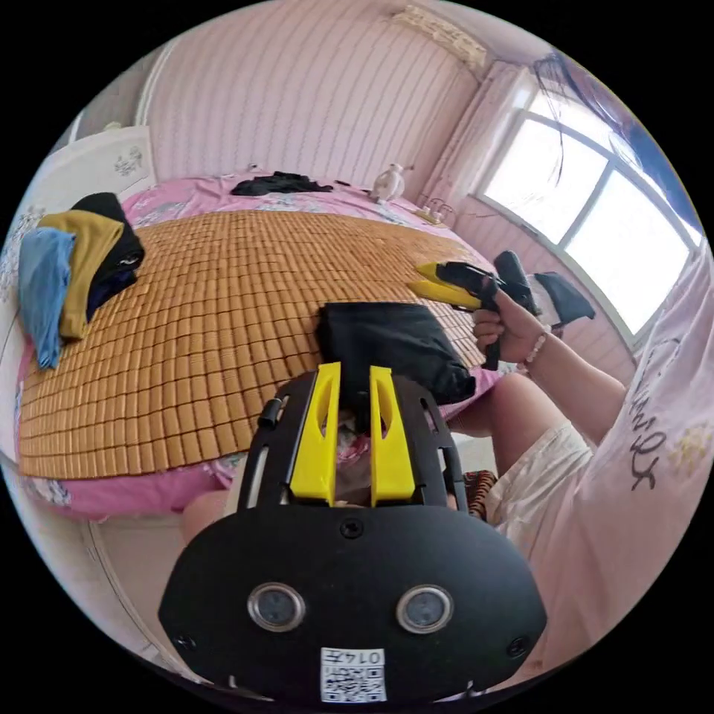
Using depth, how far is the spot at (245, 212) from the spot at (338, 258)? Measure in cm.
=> 53.5 centimetres
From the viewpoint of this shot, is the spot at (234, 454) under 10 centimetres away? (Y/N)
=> N
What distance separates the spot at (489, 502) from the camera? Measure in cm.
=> 30.6 centimetres
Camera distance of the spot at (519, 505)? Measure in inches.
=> 9.4 inches
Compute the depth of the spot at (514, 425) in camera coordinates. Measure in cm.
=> 41.5 centimetres
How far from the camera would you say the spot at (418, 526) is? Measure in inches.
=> 1.8 inches
